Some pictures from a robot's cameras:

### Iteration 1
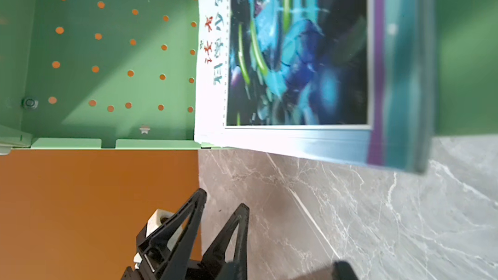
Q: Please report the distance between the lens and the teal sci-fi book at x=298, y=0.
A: 0.165 m.
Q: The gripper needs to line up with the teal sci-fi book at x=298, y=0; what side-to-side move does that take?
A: It's 0.009 m right.

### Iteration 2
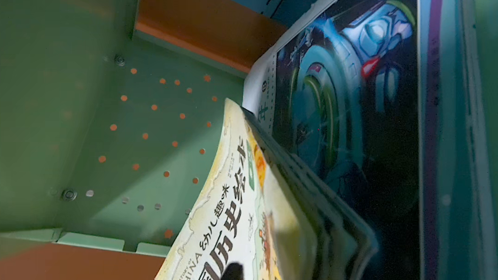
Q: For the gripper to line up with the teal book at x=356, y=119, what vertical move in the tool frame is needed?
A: Move 0.004 m up.

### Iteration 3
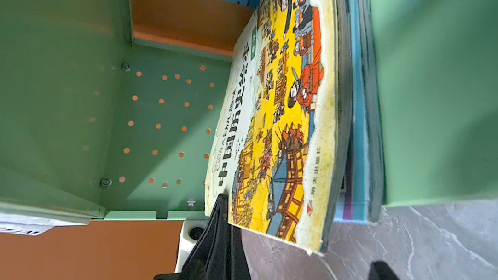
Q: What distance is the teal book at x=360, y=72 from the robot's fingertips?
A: About 0.094 m.

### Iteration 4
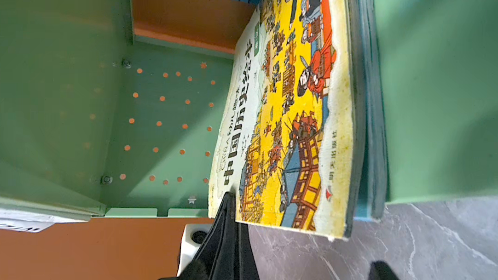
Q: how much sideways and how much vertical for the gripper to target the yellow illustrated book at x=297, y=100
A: Approximately 0.010 m right and 0.000 m up.
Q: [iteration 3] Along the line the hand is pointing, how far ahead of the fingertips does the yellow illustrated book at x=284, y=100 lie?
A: Close to 0.121 m.

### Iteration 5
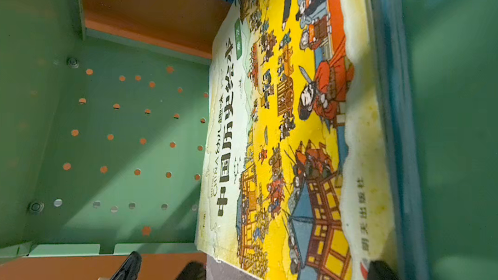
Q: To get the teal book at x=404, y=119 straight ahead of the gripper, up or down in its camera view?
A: Direction: up.

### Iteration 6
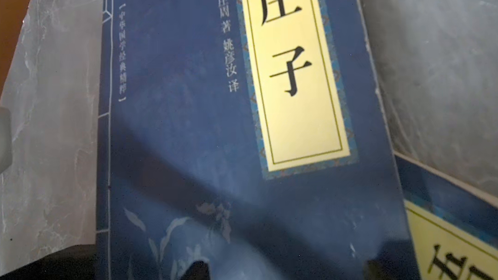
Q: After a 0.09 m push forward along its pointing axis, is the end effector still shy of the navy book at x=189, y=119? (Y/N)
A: N
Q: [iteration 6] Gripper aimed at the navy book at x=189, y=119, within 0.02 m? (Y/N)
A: N
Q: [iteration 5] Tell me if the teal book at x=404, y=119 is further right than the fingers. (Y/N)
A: Y
